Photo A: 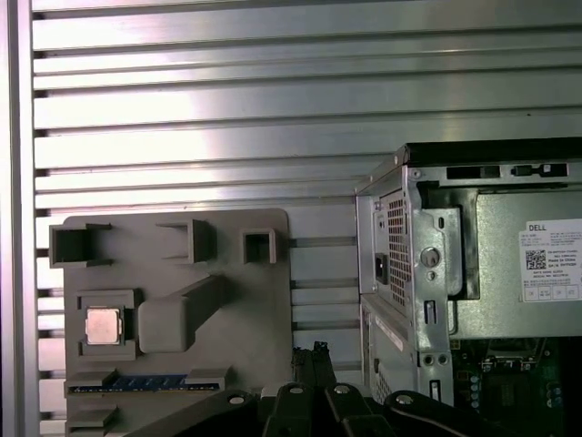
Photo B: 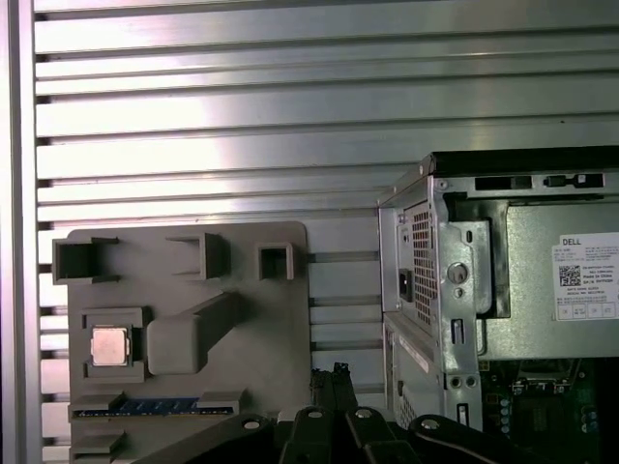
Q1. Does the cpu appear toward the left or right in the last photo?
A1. left

